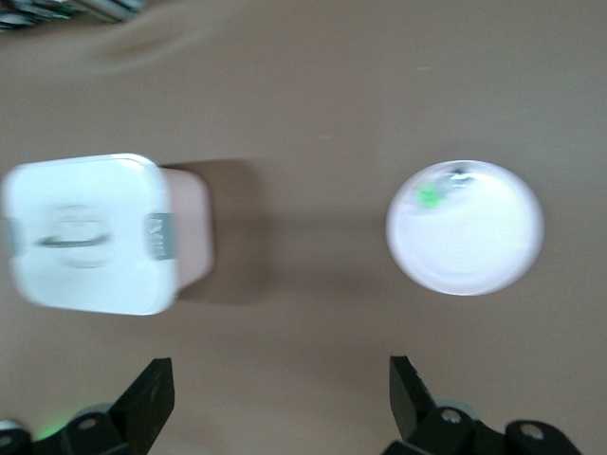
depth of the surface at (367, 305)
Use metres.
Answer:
0.575 metres
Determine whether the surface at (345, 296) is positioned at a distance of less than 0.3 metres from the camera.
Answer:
no
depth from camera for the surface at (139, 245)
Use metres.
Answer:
0.518 metres
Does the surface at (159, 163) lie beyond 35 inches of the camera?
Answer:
no
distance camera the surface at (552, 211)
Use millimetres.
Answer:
468 millimetres
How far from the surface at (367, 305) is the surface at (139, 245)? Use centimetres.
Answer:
35.0 centimetres
